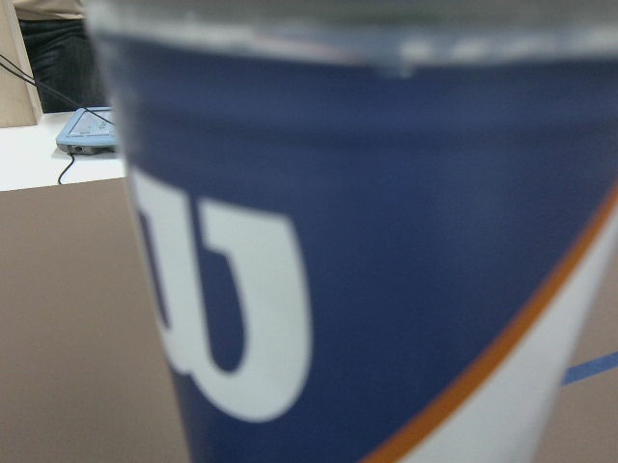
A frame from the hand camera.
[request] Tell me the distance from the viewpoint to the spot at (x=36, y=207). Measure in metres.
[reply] About 0.464m from the camera.
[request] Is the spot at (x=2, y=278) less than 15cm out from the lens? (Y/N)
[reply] N
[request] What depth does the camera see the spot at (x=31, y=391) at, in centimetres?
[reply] Approximately 27.1cm.
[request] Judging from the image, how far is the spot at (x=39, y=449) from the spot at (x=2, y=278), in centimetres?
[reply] About 18.1cm, straight-line.
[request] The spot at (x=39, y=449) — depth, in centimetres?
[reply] It's 23.9cm away.
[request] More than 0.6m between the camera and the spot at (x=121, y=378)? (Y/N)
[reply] N
